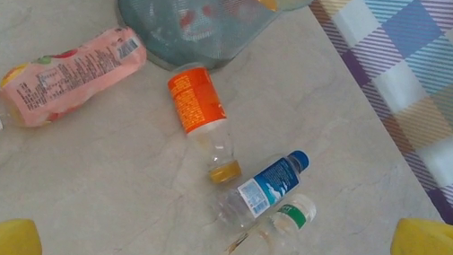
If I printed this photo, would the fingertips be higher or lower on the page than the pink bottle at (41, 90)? lower
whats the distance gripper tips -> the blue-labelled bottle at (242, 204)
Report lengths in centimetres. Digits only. 34.2
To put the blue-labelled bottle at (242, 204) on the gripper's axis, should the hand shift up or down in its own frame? down
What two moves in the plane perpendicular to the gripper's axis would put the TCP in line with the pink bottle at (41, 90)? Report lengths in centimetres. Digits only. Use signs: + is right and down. [-17.4, 7.1]
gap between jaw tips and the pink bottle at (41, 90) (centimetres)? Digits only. 32.1
